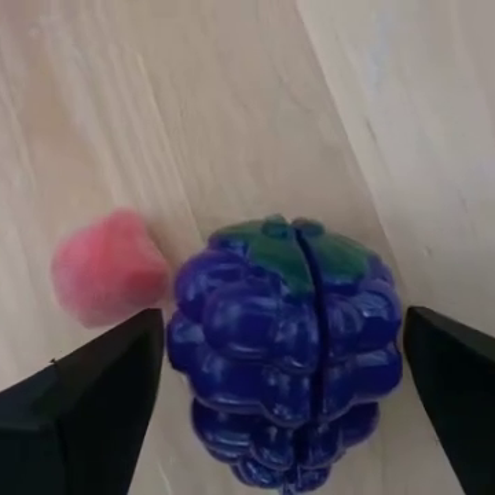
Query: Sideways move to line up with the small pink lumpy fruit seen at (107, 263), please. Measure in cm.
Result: 4.3 cm to the left
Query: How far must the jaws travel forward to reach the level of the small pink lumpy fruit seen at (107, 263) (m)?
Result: around 0.007 m
